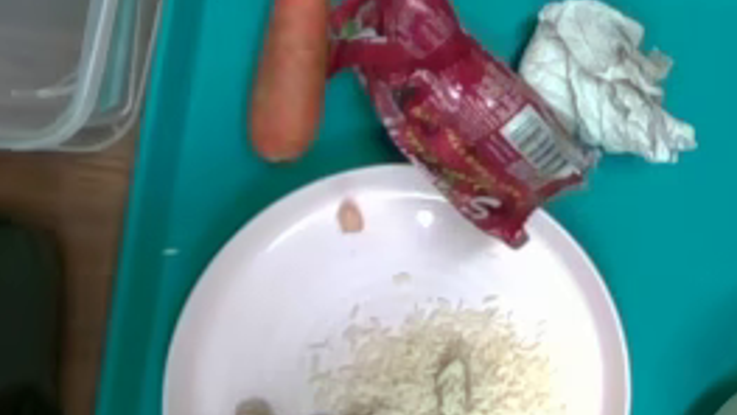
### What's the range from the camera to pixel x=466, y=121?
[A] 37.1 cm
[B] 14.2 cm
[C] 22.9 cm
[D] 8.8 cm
[A]

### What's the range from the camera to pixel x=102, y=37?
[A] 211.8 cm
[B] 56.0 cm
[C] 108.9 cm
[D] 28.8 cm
[D]

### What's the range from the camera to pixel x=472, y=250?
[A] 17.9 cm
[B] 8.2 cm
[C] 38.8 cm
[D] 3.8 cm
[C]

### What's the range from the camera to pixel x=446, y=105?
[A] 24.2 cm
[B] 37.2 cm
[B]

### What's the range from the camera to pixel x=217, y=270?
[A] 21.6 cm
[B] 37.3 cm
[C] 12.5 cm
[B]

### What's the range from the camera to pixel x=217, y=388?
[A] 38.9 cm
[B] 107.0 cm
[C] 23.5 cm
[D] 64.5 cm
[A]

